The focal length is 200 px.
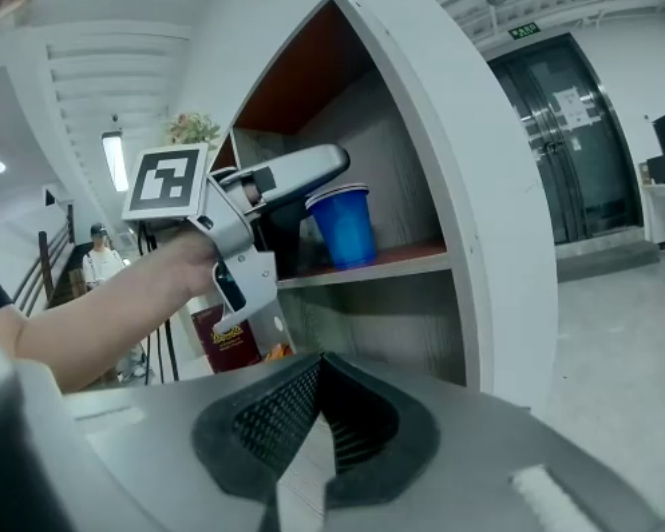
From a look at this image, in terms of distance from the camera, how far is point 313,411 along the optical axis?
9.7 centimetres

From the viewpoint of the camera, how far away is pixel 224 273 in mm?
151

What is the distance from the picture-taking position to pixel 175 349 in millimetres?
1028

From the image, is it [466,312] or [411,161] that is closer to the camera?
[466,312]

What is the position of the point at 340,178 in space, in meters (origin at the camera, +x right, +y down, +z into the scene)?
(0.014, -0.148, 0.324)

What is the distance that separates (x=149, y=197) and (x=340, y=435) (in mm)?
194

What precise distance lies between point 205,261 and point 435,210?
269 millimetres

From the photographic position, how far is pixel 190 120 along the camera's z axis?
442mm

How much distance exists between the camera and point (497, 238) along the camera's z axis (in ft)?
0.695

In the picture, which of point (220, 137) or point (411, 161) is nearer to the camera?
point (411, 161)

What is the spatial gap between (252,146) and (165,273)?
26.3 cm

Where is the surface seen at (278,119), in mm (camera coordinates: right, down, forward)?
(-93, -259, 301)

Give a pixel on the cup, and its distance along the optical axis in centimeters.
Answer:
(344, 227), 20.7 centimeters

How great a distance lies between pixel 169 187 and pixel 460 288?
21.6 centimetres

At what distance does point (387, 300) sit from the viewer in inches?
13.00

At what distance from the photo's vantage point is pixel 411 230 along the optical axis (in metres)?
0.271

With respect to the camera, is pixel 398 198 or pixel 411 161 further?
pixel 398 198

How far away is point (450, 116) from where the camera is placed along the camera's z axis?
20.4 centimetres
